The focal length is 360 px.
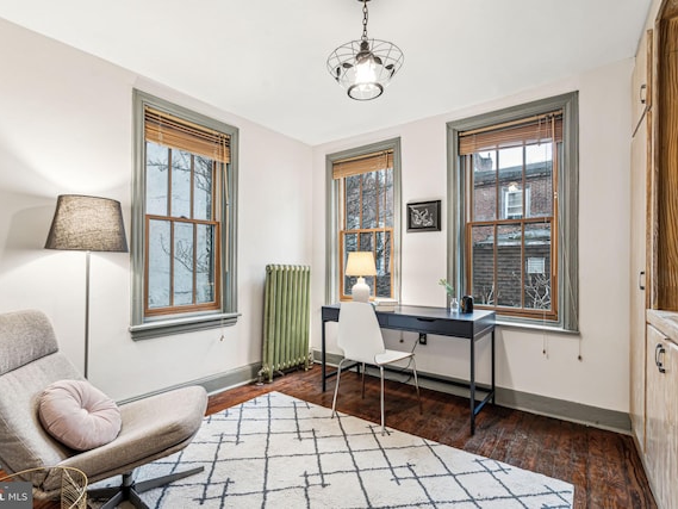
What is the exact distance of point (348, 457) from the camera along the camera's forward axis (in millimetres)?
2214

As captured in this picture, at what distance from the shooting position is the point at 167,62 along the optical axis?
2.56 meters

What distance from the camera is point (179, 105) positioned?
119 inches

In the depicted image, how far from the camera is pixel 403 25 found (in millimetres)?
2159

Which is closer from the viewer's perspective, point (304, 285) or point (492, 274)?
point (492, 274)

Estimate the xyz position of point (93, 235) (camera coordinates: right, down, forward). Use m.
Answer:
(-1.44, -0.11, 2.10)

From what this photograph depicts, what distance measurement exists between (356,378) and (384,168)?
219cm

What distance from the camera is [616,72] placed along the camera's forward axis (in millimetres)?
2590

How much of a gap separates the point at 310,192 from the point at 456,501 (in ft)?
10.9

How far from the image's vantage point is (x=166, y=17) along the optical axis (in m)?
2.08

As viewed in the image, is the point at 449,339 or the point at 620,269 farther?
the point at 449,339

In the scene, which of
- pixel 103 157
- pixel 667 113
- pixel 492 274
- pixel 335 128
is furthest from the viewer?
pixel 335 128

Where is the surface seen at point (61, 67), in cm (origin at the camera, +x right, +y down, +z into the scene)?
(-181, -122, 234)

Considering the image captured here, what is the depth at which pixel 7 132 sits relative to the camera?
212 centimetres

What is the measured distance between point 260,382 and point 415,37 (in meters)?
3.15

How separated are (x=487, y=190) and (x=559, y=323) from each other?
1241mm

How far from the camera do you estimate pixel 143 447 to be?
1.50m

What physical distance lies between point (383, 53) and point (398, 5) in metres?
0.48

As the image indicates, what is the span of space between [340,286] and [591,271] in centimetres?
236

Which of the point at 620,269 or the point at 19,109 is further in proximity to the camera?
the point at 620,269

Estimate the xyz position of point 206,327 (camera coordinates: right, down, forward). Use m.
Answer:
(-1.18, 0.65, 3.22)

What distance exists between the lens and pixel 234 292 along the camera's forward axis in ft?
11.3

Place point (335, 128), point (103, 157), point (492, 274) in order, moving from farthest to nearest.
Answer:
1. point (335, 128)
2. point (492, 274)
3. point (103, 157)
